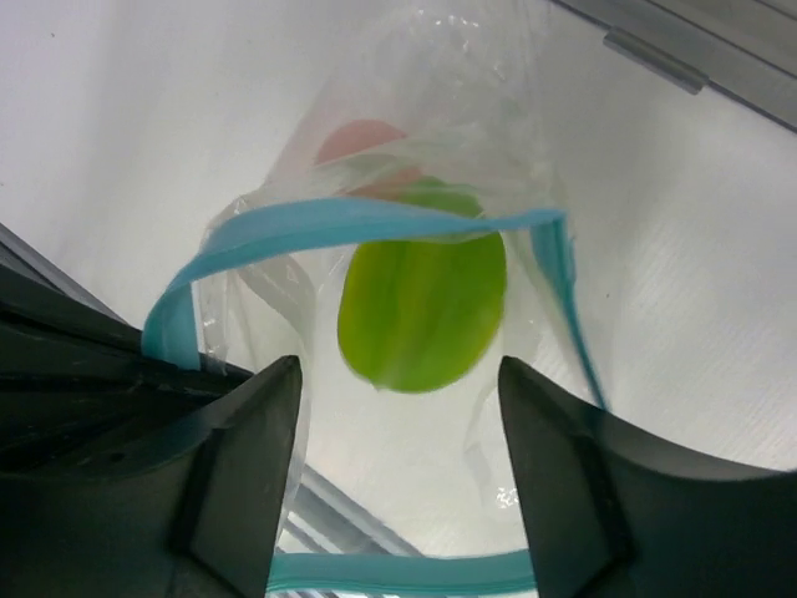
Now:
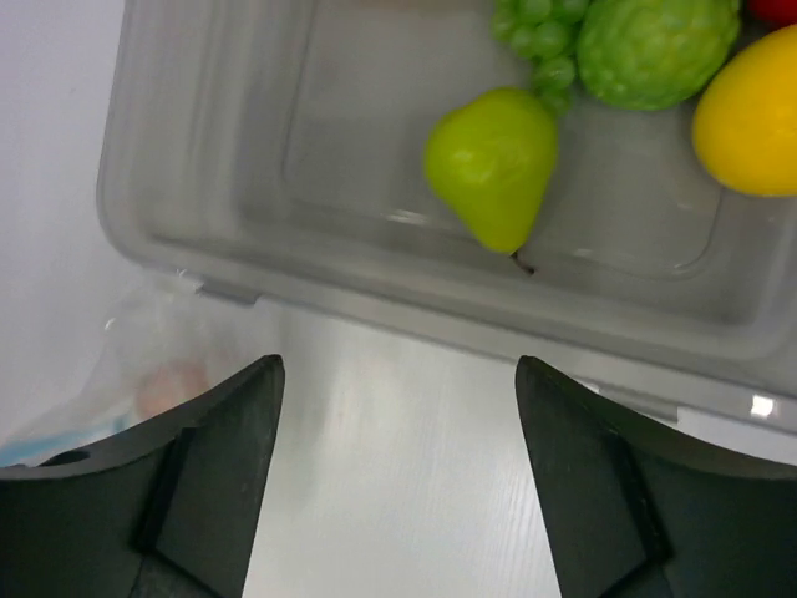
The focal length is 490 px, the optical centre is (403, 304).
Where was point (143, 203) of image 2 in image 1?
out of view
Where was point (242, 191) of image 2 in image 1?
out of view
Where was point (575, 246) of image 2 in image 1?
out of view
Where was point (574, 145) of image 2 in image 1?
out of view
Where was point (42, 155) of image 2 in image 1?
out of view
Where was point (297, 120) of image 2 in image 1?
out of view
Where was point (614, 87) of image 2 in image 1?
out of view
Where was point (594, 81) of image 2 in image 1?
out of view
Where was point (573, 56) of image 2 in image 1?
out of view
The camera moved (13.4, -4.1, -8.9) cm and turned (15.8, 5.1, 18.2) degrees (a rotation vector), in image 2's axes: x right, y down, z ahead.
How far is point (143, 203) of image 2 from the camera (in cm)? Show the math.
In image 1: out of view, so can't triangulate
Depth ≈ 29.7 cm
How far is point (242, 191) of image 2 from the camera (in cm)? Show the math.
In image 1: out of view, so can't triangulate
Depth ≈ 36.2 cm
